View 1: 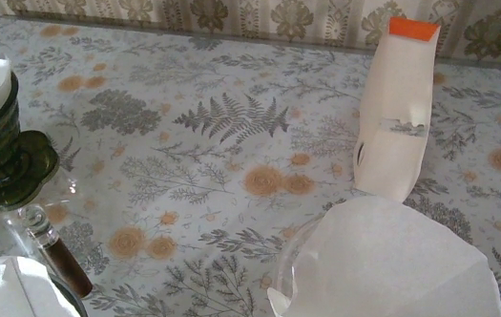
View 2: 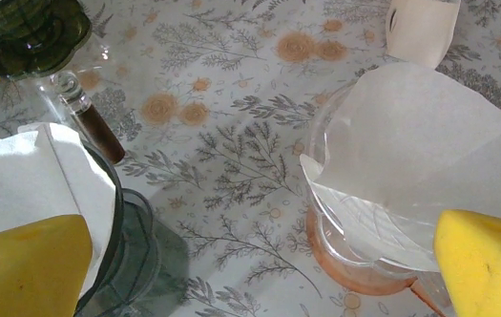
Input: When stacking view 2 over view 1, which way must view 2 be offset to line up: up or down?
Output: down
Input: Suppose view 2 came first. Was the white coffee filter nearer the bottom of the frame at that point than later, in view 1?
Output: no
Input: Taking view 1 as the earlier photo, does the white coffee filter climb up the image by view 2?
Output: yes
